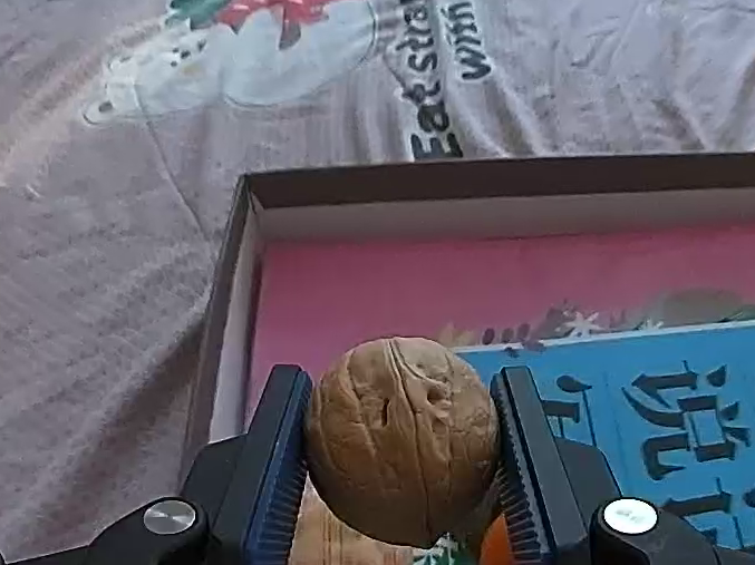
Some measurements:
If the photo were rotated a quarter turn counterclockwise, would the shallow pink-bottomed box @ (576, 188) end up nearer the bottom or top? top
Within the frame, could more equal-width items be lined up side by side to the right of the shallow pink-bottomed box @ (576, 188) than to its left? no
